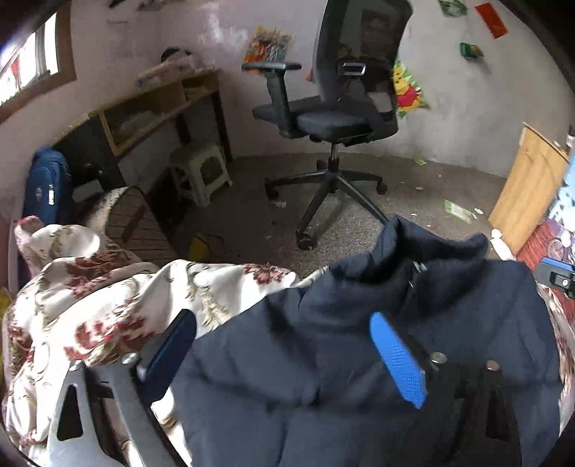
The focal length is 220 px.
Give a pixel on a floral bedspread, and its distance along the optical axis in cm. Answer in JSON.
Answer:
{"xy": [100, 287], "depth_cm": 25.5}

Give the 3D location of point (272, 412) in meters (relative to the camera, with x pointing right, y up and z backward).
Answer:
(-0.010, -0.140, -0.152)

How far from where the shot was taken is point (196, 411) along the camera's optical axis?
153 millimetres

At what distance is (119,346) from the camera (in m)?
0.190

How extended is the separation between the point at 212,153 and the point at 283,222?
604 mm

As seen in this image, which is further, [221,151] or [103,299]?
[221,151]

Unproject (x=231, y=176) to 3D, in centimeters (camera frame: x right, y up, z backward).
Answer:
(-35.0, 48.4, -136.5)

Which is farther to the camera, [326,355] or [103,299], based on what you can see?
[103,299]

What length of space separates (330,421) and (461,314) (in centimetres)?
19.1

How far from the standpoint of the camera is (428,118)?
1.190 meters

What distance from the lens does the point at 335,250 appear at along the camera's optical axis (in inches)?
35.89

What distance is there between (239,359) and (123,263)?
1.048ft

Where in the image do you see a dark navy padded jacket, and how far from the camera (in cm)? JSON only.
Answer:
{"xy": [323, 341], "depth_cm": 18.7}

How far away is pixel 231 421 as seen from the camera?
14.8cm

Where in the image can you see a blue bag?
[49, 187]

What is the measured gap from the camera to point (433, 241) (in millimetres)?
186

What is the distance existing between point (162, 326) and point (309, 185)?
3.672 ft

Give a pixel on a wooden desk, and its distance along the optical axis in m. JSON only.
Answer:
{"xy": [155, 104], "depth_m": 0.578}

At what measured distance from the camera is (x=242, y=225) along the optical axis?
40.37 inches

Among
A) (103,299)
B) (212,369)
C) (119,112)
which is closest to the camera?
(212,369)

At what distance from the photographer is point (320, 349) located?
0.605 ft
